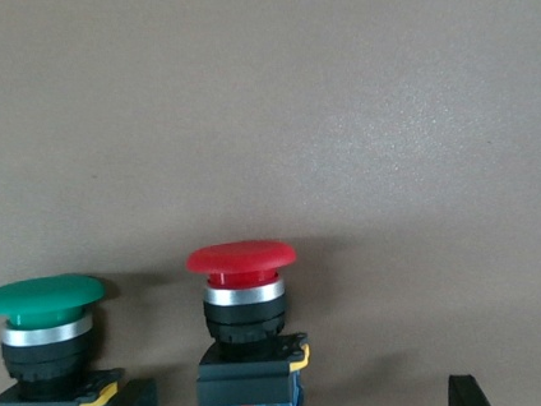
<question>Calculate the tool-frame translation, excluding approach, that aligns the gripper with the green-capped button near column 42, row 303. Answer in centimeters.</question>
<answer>left: 9.2 centimeters / up: 2.5 centimeters</answer>
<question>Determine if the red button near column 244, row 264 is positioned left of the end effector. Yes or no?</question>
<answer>yes</answer>
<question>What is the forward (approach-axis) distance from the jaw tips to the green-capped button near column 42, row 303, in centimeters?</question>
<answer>1.2 centimeters</answer>
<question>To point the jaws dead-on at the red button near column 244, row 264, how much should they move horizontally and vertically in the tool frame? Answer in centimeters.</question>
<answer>left: 2.1 centimeters / up: 3.8 centimeters</answer>
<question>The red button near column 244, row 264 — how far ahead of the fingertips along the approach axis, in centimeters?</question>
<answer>1.4 centimeters</answer>
